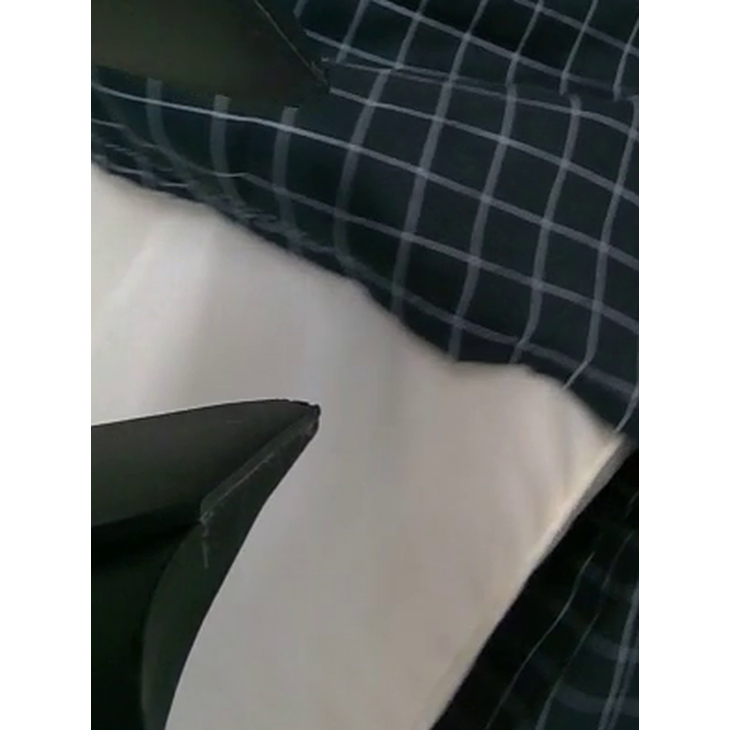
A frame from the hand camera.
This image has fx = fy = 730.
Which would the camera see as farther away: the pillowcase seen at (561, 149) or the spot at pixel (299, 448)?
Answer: The pillowcase seen at (561, 149).
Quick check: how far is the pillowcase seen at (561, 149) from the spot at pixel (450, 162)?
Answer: Looks like 28 mm.
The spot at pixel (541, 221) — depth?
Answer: Its depth is about 168 mm.
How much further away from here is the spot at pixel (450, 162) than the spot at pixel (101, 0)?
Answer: The spot at pixel (450, 162) is farther by 79 mm.
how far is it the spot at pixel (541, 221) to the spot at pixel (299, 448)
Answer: Roughly 82 mm in a straight line.
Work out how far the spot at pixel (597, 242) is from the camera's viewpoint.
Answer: It's about 169 mm away.
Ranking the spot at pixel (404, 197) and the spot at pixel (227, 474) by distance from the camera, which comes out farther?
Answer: The spot at pixel (404, 197).
